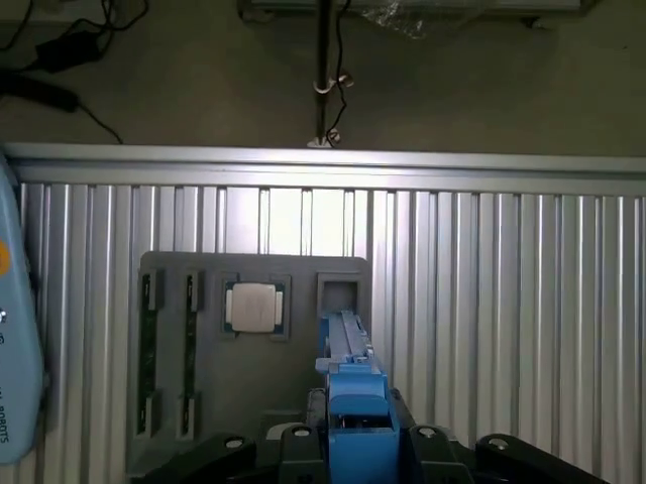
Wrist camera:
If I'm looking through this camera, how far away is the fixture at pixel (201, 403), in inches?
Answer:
14 in
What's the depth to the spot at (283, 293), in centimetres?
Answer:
35 cm
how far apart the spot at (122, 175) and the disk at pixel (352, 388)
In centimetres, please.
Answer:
33 cm
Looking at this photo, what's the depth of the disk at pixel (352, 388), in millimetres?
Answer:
111 mm
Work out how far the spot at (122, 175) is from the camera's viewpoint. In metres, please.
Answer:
0.36 m
